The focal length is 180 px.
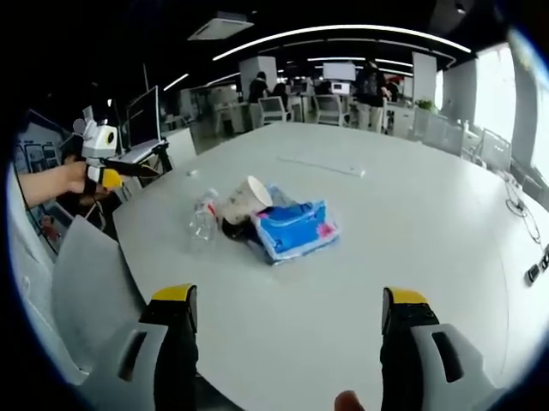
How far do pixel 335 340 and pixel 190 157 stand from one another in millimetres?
2360

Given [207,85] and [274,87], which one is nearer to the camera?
[274,87]

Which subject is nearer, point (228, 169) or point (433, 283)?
point (433, 283)

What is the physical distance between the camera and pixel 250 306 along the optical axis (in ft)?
0.748

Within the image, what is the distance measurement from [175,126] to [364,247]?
513.0 centimetres

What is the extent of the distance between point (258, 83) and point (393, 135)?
263.8cm

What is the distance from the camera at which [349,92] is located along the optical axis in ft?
9.047

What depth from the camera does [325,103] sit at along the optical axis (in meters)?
2.432

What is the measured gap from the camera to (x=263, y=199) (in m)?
0.326

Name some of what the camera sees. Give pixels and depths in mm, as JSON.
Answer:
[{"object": "cup", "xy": [244, 199], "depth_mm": 310}]

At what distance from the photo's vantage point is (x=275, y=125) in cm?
112.4

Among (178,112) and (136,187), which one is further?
(178,112)

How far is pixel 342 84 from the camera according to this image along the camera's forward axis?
2.702 meters

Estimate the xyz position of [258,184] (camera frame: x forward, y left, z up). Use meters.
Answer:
(0.348, 0.054, 0.048)

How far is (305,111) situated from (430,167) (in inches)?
133.99

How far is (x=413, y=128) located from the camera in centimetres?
166.5

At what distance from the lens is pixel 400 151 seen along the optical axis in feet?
2.122

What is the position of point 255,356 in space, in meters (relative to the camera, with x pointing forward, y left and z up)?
(0.169, 0.039, -0.185)
